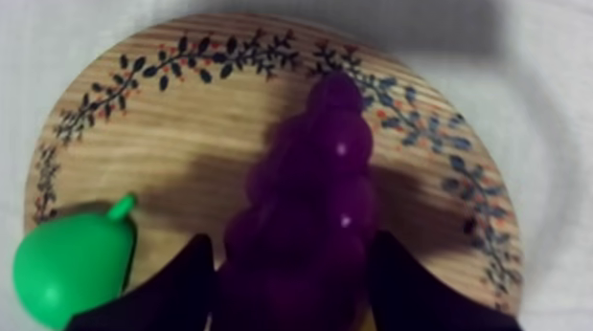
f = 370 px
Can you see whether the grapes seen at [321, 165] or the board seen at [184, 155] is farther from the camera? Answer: board
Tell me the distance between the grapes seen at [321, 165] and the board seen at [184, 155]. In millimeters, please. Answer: 88
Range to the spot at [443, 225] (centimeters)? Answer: 16
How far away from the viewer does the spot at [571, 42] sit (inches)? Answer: 6
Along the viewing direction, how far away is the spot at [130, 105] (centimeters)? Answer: 17
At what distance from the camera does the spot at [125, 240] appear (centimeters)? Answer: 18
